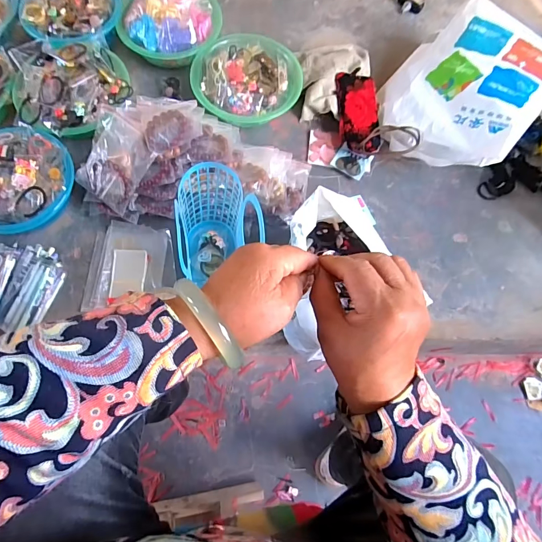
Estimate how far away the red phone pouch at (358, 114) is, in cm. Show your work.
Edge pixels: (354, 72), (362, 154)
Physical size ~ 18.4 cm
Size in pixels = sqrt((362 - 354)**2 + (154 - 72)**2) = 82 px
Focal length ~ 360 px
Depth = focal length * physical size / size in pixels = 360 * 18.4 / 82 = 80.8 cm
